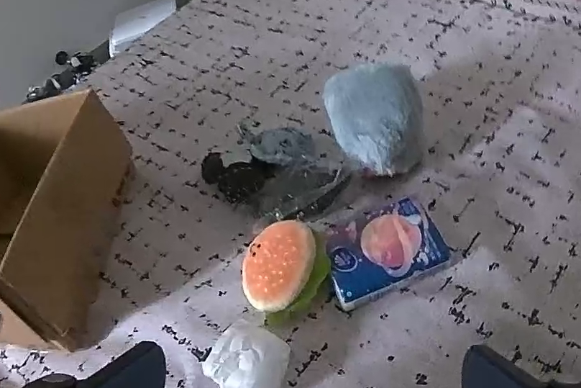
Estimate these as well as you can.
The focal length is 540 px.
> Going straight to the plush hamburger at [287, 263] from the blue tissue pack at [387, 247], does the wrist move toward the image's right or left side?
Left
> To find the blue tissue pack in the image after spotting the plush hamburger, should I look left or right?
Right
